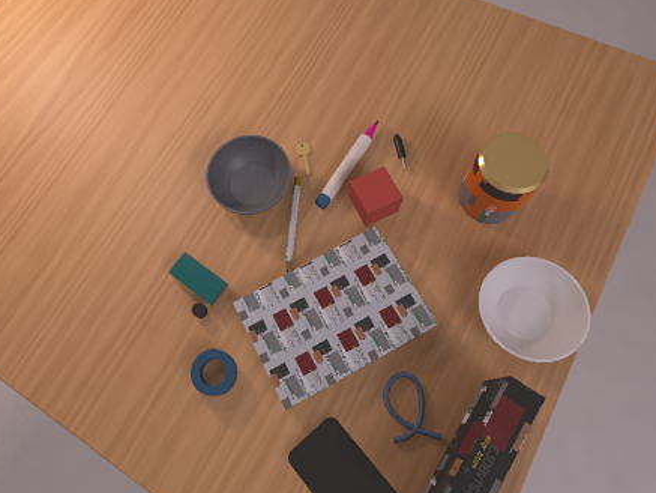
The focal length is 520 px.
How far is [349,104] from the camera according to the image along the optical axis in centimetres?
73.6

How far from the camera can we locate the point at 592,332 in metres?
1.320

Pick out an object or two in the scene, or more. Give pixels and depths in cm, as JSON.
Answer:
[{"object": "bowl", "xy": [535, 308], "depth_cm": 64.9}, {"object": "cube", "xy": [374, 196], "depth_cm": 64.4}, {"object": "marker", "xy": [346, 167], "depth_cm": 68.9}]

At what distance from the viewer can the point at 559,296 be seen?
0.645 metres

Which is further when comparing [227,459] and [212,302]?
[212,302]

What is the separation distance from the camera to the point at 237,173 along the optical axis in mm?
702

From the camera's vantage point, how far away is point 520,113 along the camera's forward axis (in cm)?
72.8

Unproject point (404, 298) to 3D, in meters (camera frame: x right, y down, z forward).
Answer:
(0.089, 0.060, 0.639)

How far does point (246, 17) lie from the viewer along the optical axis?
0.783 m

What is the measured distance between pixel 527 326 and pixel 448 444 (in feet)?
0.534

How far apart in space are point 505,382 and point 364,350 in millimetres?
153

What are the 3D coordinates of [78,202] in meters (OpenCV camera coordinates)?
(-0.351, -0.062, 0.697)

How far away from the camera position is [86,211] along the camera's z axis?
2.272ft

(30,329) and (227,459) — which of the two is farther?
(30,329)

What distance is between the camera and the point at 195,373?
0.613 metres

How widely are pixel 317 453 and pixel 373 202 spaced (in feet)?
0.965

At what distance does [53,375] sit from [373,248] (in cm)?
43.0
